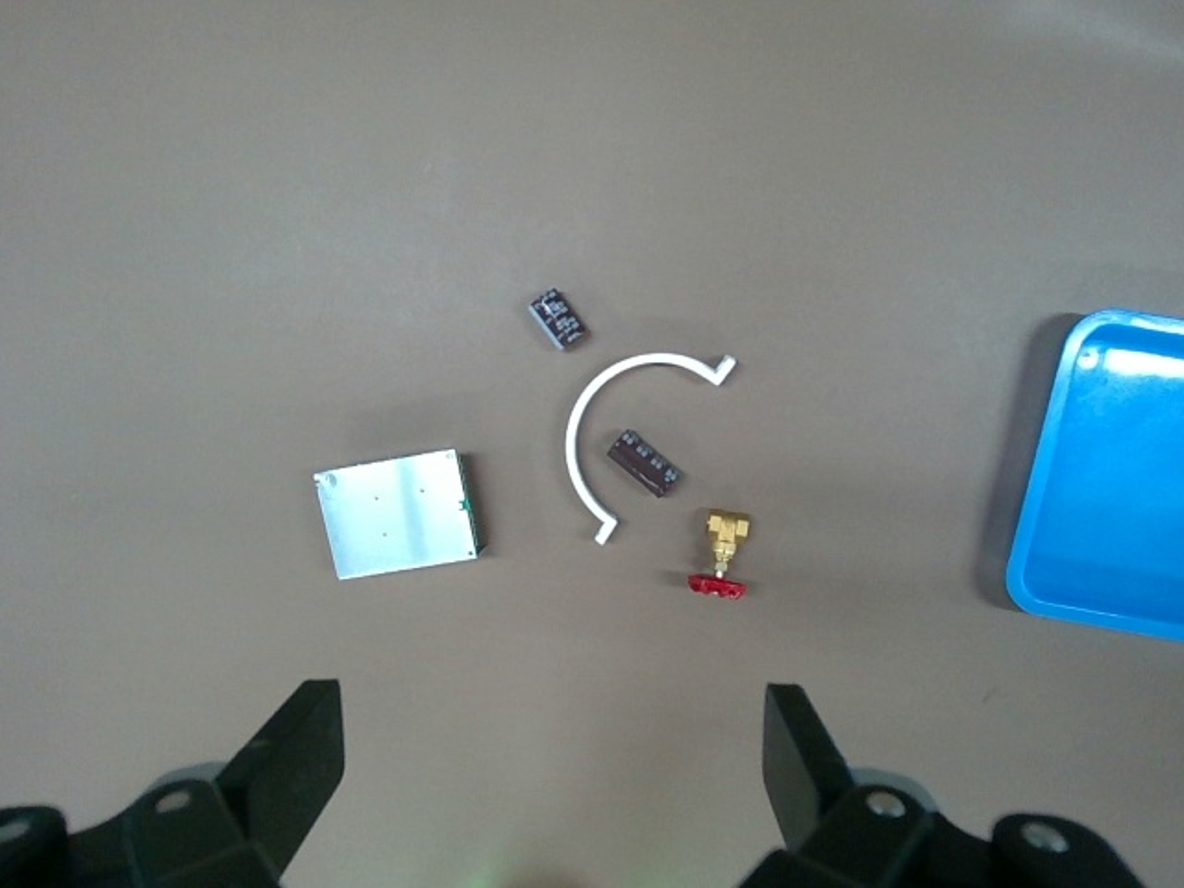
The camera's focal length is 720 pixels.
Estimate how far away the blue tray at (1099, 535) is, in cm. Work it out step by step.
True size ≈ 26.4 cm
Edges: (1095, 313), (1095, 624)
Size in the image = 624 - 313 = 311 px
Distance from the camera = focal length × true size / size in the image = 720 × 26.4 / 311 = 61.1 cm
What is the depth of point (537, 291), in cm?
63.6
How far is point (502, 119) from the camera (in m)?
0.618
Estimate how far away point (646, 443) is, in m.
0.647
